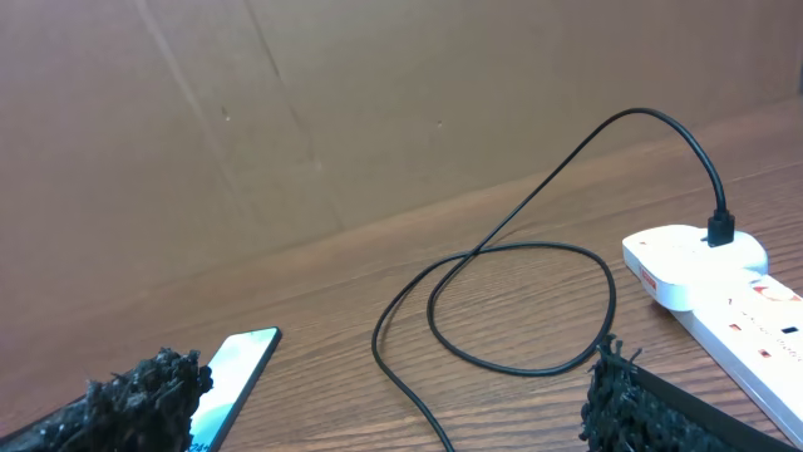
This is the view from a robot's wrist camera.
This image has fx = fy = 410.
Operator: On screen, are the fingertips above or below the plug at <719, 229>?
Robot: below
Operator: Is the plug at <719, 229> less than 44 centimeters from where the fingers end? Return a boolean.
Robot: true
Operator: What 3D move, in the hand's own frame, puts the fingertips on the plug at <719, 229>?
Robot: 21.2 centimeters right / 4.2 centimeters down / 17.1 centimeters forward
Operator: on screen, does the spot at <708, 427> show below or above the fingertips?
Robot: below
